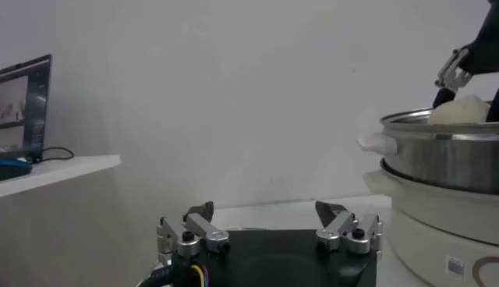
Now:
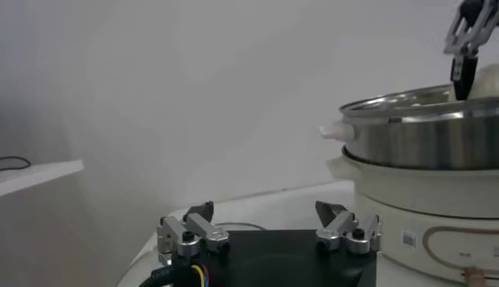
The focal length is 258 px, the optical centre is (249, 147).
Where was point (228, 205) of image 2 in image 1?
[255, 210]
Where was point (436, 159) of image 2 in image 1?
[490, 182]
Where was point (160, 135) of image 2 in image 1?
[193, 135]
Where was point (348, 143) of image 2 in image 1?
[388, 157]
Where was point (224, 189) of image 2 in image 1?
[252, 194]
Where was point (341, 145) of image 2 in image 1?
[379, 158]
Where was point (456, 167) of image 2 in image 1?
out of view
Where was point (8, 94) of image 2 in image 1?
[60, 90]
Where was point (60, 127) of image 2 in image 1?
[102, 123]
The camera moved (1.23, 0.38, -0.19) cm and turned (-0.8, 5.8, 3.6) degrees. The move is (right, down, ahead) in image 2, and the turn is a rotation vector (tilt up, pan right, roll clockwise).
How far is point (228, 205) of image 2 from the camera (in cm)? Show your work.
Same point in image 1: (255, 210)
Lens distortion: small
Without the rotation = (255, 210) rotated by (0.8, -5.8, -3.6) degrees = (233, 207)
Shift in x = 233 - 228 = 5 px, too small to triangulate
Estimated depth ≈ 69.5 cm
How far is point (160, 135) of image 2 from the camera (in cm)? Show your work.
Same point in image 1: (193, 135)
Lens distortion: small
Without the rotation = (193, 135) rotated by (0.8, -5.8, -3.6) degrees = (164, 135)
Shift in x = 164 - 160 = 4 px, too small to triangulate
Estimated depth ≈ 70.4 cm
